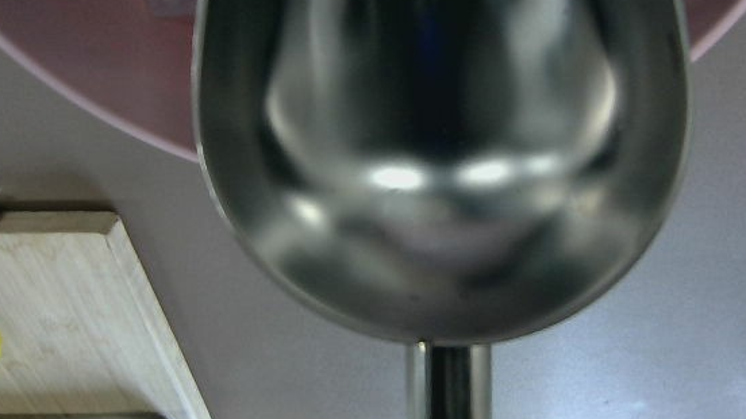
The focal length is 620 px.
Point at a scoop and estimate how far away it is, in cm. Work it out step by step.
Location: (441, 91)
Edge pixels: (196, 131), (687, 129)
Span in pixels = √((687 − 196)² + (131 − 129)²) = 491 px
Actual span ≈ 10.9 cm
Distance from the camera = focal length × actual span / span in pixels = 620 × 10.9 / 491 = 13.8 cm
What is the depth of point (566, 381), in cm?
38.6
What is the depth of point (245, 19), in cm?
13.9
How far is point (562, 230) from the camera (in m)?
0.13
